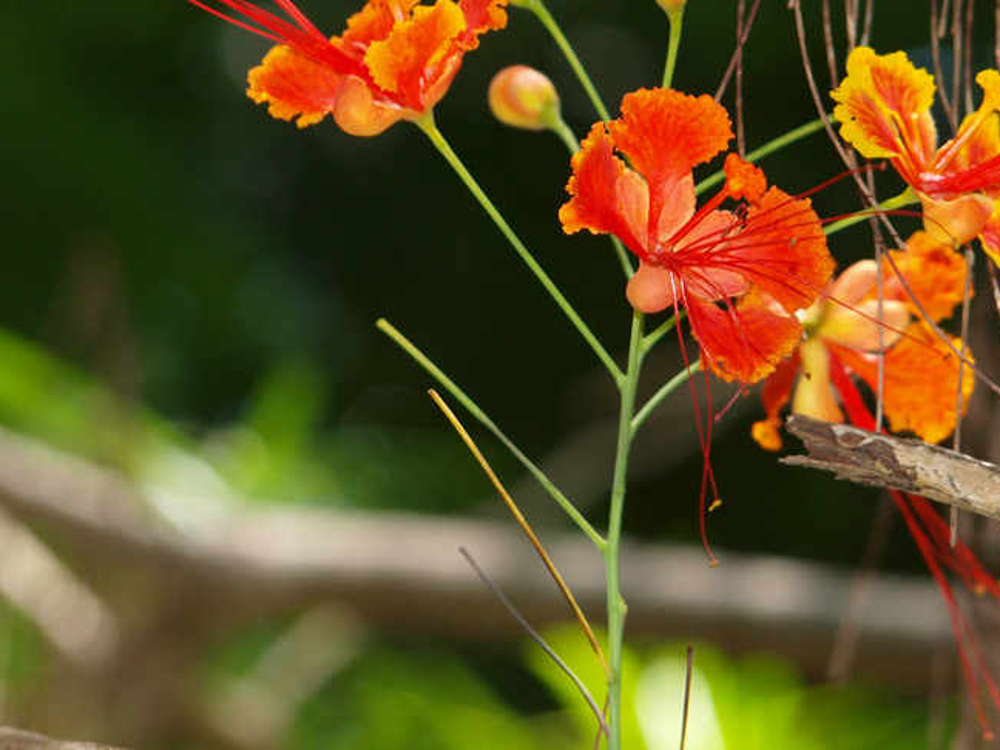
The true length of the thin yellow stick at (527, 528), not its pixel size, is 5 cm.
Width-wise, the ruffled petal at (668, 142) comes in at 2 cm.
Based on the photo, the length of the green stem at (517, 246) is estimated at 5 cm.
